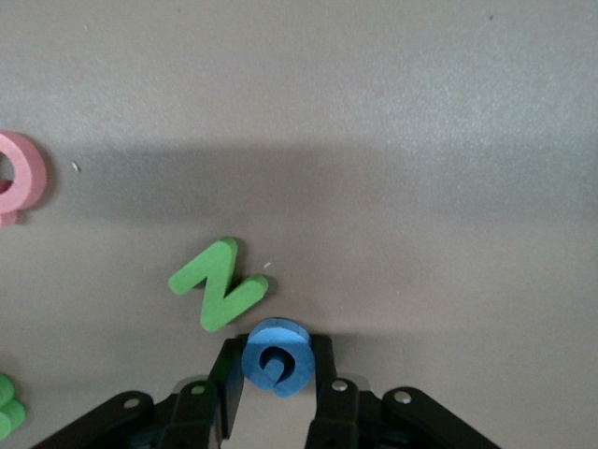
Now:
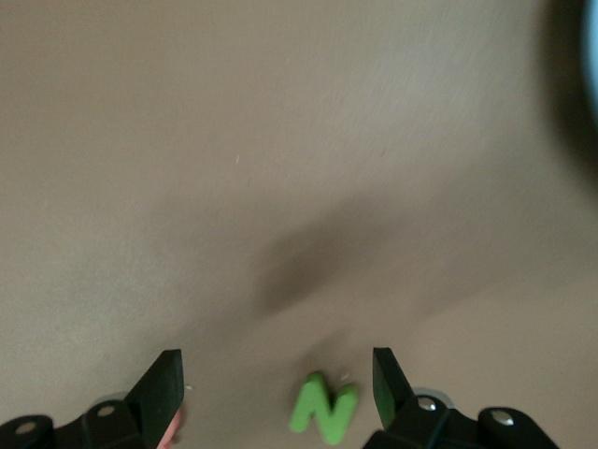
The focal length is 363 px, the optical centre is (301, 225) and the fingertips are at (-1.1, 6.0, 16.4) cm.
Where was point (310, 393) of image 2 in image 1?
[215, 256]
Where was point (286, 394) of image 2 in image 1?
[186, 243]
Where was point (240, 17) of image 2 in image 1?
out of view
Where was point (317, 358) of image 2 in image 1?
[247, 223]
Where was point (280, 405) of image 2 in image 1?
[172, 252]
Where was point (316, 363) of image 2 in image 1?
[243, 228]
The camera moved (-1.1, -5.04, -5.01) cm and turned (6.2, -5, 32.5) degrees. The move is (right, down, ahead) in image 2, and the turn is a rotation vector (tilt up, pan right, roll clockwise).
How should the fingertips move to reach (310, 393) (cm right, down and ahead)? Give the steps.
Match in image 1: (215, 256)
Lens distortion: small
Without the rotation = (215, 256) rotated by (-6.2, 5, -32.5) degrees = (286, 327)
Disparity in y = 327 - 393 = -66 px
Pixels from centre = 327 - 225 = 102 px
Depth = (focal length × move down - pixels from centre × move ahead) / disparity = (363 × (-5.04) - 102 × (-5.01)) / (-66) = (-1829.52 - (-511.02)) / (-66) = -1318.5 / (-66) = 20.0 cm
Right of the camera = (x - centre x) × depth / focal length = (310 - 301) × 20.0 / 363 = 0.5 cm
Down from the camera = (y - centre y) × depth / focal length = (393 - 225) × 20.0 / 363 = 9.3 cm
From the fingertips = (right, down, depth) - fingertips = (0.5, 9.3, 20.0) - (-1.1, 6.0, 16.4) = (1.6, 3.3, 3.6) cm
Between the fingers? no
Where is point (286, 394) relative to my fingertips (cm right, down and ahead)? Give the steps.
Match in image 1: (186, 243)
Lens distortion: small
Without the rotation = (186, 243) rotated by (-6.2, 5, -32.5) degrees = (255, 330)
Disparity in y = 330 - 394 = -64 px
Pixels from centre = 330 - 225 = 105 px
Depth = (focal length × move down - pixels from centre × move ahead) / disparity = (363 × (-5.04) - 105 × (-5.01)) / (-64) = (-1829.52 - (-526.05)) / (-64) = -1303.47 / (-64) = 20.4 cm
Right of the camera = (x - centre x) × depth / focal length = (286 - 301) × 20.4 / 363 = -0.8 cm
Down from the camera = (y - centre y) × depth / focal length = (394 - 225) × 20.4 / 363 = 9.5 cm
From the fingertips = (right, down, depth) - fingertips = (-0.8, 9.5, 20.4) - (-1.1, 6.0, 16.4) = (0.3, 3.5, 4.0) cm
Between the fingers? no
